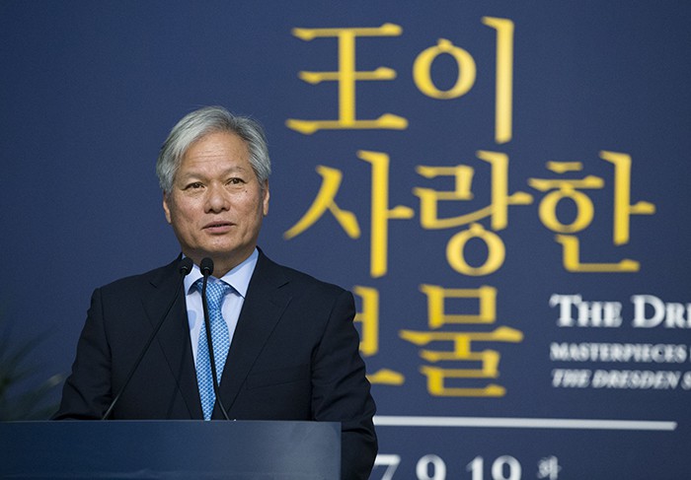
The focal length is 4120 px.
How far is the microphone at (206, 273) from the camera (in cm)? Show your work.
Edges: (205, 257), (224, 419)
True size parallel to the image plane ≈ 24.8 cm
Size in pixels = √((224 − 205)² + (419 − 257)²) = 163 px
Distance = focal length × true size ÷ size in pixels = 4120 × 24.8 ÷ 163 = 626.8 cm
